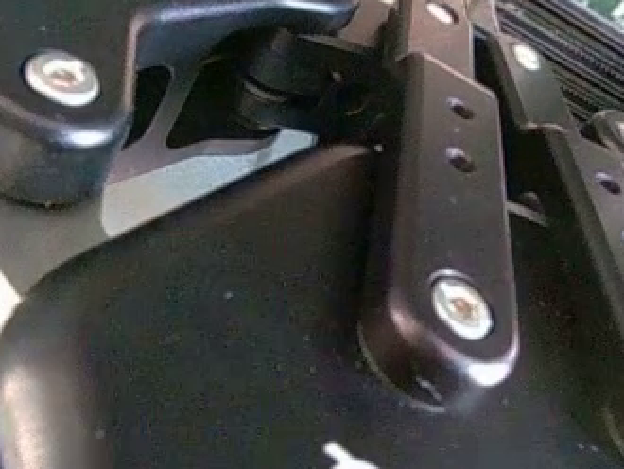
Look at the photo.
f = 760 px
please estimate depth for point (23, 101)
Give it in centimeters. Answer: 6.7 centimetres
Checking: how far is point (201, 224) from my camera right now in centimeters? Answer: 6.7 centimetres
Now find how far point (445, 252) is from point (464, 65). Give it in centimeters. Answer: 4.1 centimetres
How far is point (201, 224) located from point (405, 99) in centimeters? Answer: 3.2 centimetres
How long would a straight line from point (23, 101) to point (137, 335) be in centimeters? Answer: 2.5 centimetres
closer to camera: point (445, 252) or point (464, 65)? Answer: point (445, 252)
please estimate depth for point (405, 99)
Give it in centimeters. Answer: 8.7 centimetres
